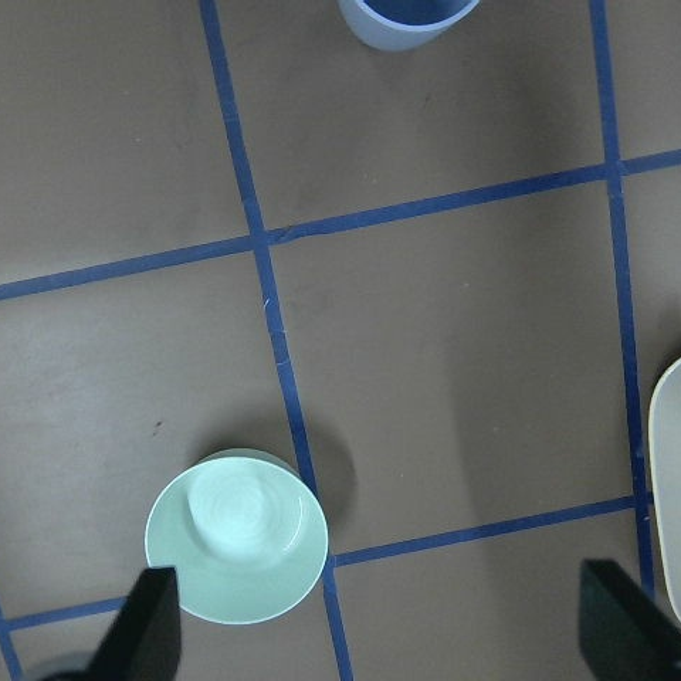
How far laterally do the gripper fingers have to travel to be aligned with the mint-green bowl at pixel <240, 525>?
1: left by 2.9 inches
2: right by 2.9 inches

1: left by 2.9 inches

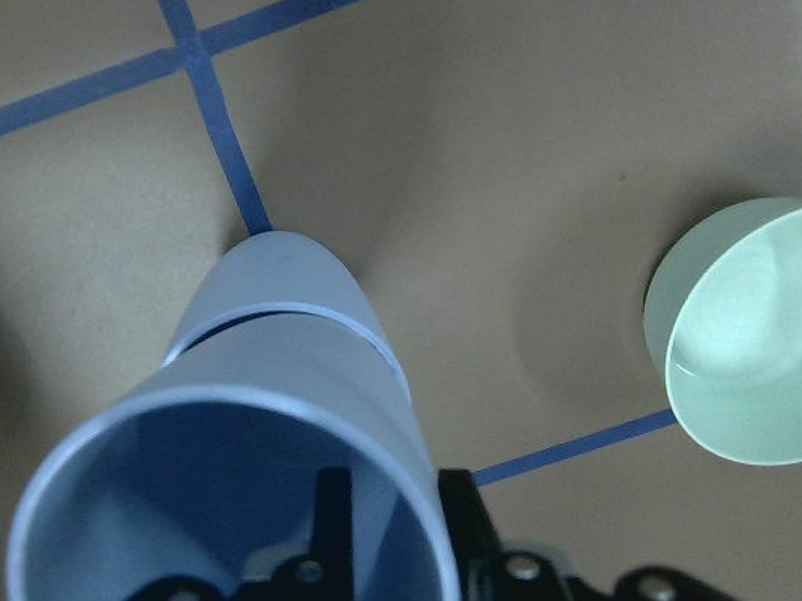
How far laterally do the gripper fingers have to travel to be aligned with the mint-green bowl at pixel <732, 310>?
1: right by 6.6 inches
2: left by 6.6 inches

1: right by 6.6 inches

